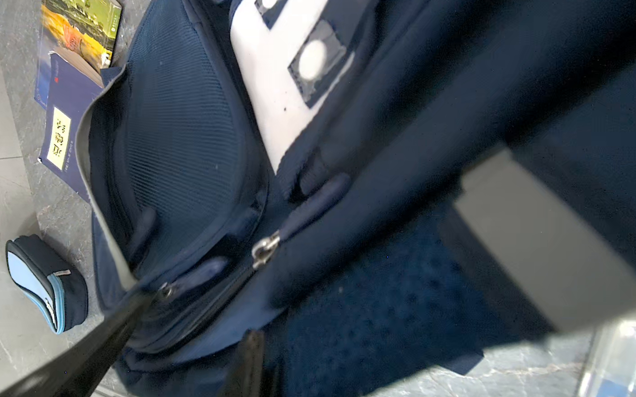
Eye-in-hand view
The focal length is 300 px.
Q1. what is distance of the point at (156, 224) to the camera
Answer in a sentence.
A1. It's 0.174 m away.

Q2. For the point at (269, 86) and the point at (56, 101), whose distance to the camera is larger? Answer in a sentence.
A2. The point at (56, 101) is the more distant one.

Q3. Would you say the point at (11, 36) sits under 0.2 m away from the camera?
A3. No

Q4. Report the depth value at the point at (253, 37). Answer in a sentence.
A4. The camera is 0.153 m from the point at (253, 37).

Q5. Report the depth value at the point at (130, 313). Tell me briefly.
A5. Maybe 0.140 m.

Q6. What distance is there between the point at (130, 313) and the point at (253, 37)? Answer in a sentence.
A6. It comes to 0.143 m.

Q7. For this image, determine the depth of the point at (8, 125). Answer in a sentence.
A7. I'd estimate 0.574 m.

